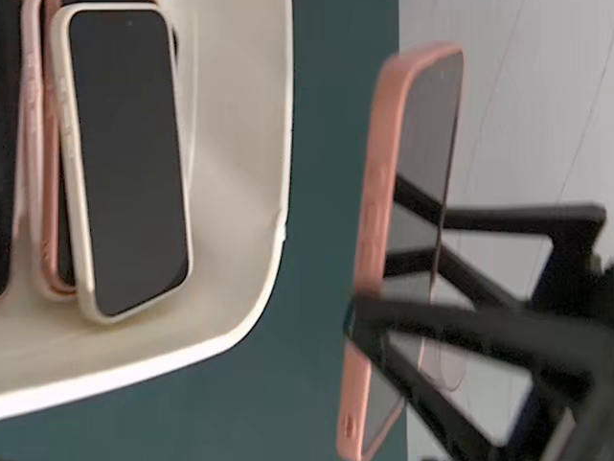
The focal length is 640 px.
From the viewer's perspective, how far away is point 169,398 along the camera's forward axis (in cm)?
41.6

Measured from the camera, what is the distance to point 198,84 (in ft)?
1.335

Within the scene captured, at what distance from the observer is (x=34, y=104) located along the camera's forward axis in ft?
0.994

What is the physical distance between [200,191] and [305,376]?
20.9 cm

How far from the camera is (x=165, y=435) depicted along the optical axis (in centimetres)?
41.4

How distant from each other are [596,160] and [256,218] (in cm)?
42.8

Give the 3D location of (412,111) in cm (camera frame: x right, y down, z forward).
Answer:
(3.4, -3.8, 21.6)

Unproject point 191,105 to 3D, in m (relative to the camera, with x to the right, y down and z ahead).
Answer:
(-0.077, -0.077, 0.407)

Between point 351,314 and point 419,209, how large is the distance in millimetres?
47

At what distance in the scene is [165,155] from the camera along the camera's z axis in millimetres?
351

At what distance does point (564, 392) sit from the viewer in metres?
0.207

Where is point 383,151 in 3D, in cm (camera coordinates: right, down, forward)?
(2.4, -2.5, 21.3)

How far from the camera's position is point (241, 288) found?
1.220ft

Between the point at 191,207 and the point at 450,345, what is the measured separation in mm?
230

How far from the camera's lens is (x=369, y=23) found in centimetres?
65.0

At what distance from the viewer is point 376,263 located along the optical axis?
0.221 metres

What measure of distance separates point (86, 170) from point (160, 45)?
0.274 feet
